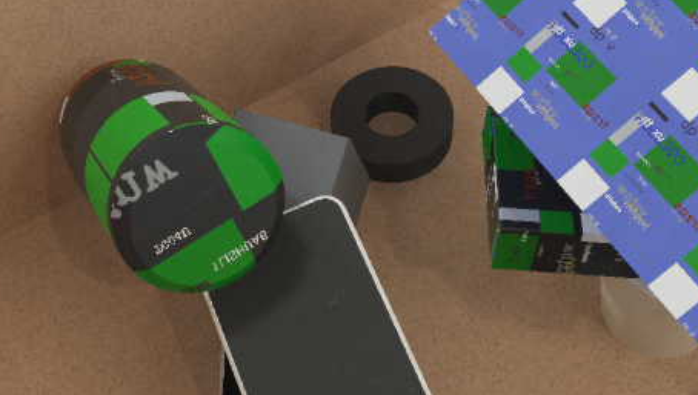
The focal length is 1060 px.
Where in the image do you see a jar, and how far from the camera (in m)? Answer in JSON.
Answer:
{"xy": [171, 175], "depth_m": 0.412}

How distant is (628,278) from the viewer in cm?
48.7

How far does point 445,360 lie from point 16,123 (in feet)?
0.83

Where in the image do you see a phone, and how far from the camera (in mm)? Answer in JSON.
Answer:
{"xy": [335, 381], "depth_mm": 451}

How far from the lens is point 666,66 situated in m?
0.40

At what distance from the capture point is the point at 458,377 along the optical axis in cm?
54.9

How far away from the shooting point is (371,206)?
0.61 meters

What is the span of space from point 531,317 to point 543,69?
185 millimetres

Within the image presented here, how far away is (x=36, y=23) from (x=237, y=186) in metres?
0.16

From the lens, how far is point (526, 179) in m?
0.47

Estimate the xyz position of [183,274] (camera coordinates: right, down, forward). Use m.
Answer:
(-0.066, 0.031, 0.429)

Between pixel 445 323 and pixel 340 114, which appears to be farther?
pixel 340 114

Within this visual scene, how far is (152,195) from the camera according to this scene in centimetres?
41.2

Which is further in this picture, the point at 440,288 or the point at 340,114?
the point at 340,114

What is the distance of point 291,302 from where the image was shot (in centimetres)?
46.6

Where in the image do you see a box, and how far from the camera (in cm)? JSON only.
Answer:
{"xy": [671, 116], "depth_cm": 39.7}

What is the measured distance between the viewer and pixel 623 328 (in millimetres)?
538

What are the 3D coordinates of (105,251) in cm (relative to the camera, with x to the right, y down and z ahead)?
(-13.7, 3.0, 59.9)

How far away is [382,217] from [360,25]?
130 mm
